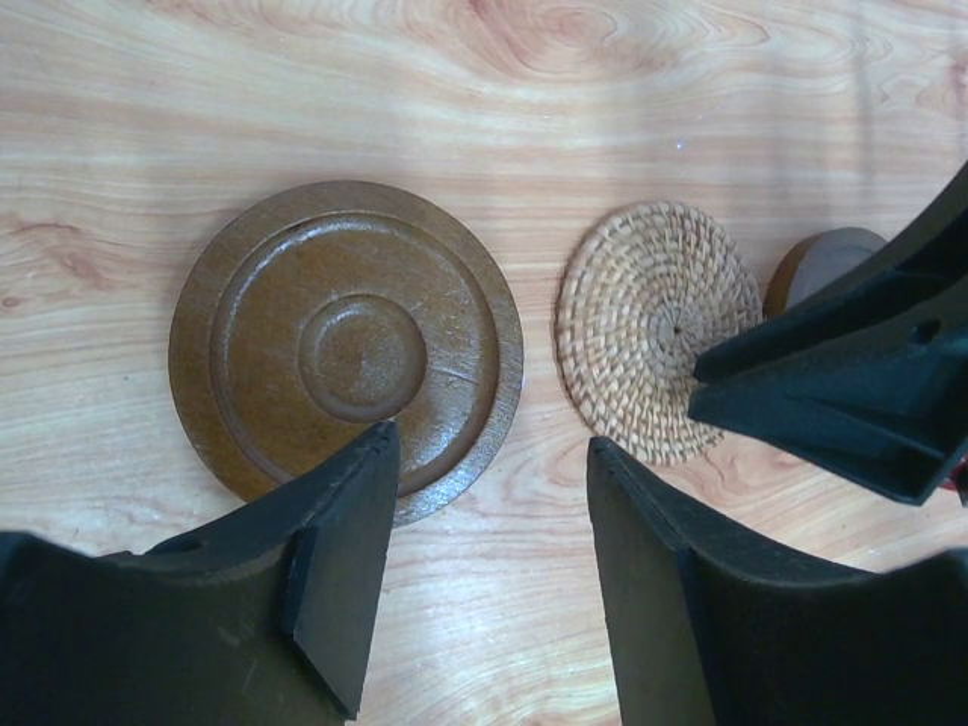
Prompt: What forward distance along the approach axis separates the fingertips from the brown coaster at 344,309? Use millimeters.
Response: approx. 50 millimeters

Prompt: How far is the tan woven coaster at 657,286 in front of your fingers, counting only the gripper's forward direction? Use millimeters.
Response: approx. 99 millimeters

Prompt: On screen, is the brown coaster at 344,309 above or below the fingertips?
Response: above

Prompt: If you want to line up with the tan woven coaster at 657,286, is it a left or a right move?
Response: right

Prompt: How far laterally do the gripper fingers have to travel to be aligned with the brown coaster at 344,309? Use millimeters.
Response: 47 millimeters to the left

